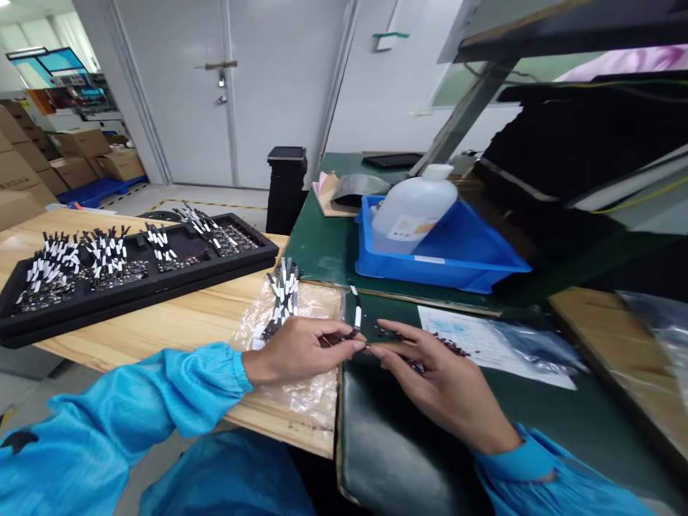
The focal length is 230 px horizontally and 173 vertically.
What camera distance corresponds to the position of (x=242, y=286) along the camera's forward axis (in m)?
0.414

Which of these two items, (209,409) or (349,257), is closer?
(209,409)

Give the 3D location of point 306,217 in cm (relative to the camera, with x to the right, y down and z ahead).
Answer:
(-9.7, -15.3, 66.3)

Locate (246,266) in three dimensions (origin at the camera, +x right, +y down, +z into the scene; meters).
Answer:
(-0.175, 0.024, 0.417)

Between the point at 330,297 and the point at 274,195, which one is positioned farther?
the point at 274,195

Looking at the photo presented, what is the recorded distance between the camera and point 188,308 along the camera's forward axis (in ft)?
1.117

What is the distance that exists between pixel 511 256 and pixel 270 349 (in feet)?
1.368

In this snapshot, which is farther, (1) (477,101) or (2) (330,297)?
(1) (477,101)

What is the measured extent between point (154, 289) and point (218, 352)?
0.613 ft

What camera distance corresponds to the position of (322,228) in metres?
0.627

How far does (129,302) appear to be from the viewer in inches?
10.99

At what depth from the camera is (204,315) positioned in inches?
13.37

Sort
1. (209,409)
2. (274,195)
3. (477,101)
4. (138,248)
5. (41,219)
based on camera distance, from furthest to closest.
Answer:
(274,195)
(477,101)
(41,219)
(138,248)
(209,409)

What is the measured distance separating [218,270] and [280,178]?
867 millimetres

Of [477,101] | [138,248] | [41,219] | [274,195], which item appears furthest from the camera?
[274,195]

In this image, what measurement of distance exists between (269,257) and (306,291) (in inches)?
4.21

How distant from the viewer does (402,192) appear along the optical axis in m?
0.470

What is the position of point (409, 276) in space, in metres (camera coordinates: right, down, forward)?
(0.103, 0.043, 0.504)

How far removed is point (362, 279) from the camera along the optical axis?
0.490 m

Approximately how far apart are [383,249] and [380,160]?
0.785 metres

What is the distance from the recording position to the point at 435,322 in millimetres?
469

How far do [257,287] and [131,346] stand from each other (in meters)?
0.249

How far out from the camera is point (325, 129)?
1.896 metres
